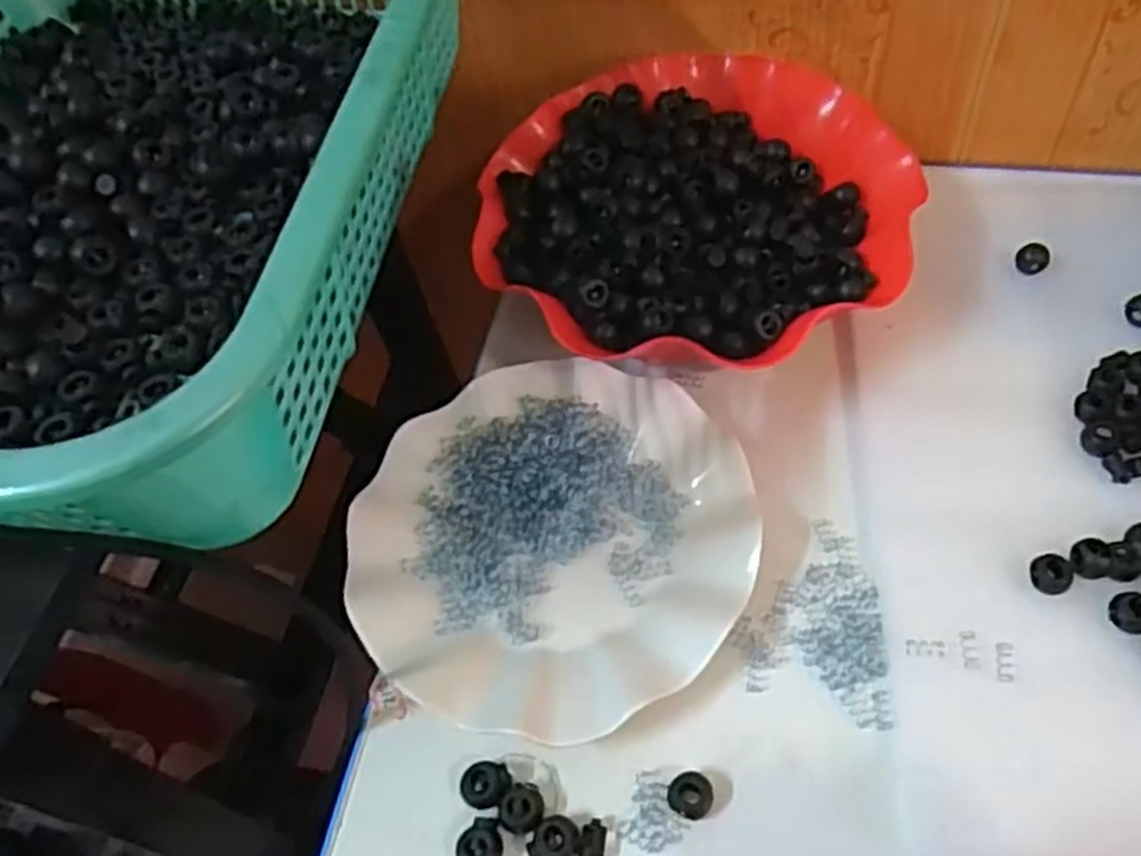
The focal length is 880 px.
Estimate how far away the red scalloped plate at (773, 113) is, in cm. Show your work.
Edges: (477, 194), (927, 194)
Real span ≈ 24.2 cm
Span in pixels = 927 − 477 = 450 px
Depth = focal length × real span ÷ span in pixels = 880 × 24.2 ÷ 450 = 47.3 cm
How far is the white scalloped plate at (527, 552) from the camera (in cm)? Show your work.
Edges: (346, 544), (762, 544)
Real span ≈ 19.0 cm
Span in pixels = 762 − 346 = 416 px
Depth = focal length × real span ÷ span in pixels = 880 × 19.0 ÷ 416 = 40.2 cm
